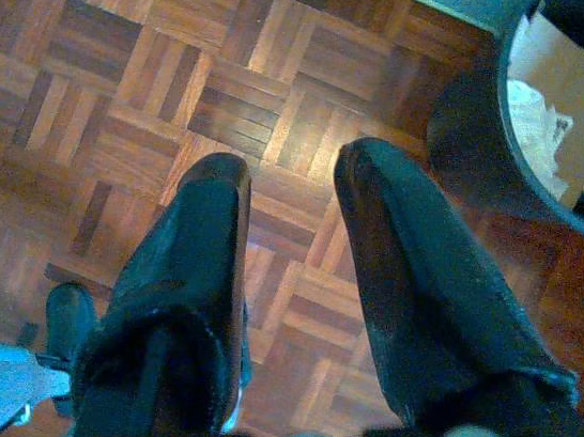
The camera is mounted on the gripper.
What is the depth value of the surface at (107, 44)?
675 mm.
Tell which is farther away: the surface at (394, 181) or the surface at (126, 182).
The surface at (126, 182).
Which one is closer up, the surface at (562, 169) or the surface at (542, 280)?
The surface at (562, 169).
